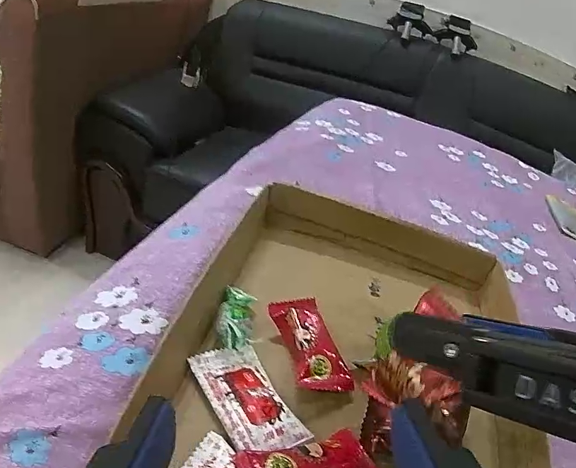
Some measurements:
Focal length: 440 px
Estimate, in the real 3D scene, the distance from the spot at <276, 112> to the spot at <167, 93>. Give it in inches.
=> ~15.3 inches.
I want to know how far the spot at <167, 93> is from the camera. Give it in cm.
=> ~136.6 centimetres.
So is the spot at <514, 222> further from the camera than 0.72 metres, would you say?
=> No.
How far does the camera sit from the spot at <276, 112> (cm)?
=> ~151.8 centimetres.
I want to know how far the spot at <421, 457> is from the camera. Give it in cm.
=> ~8.2 centimetres.
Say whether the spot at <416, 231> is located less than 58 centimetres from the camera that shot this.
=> Yes.
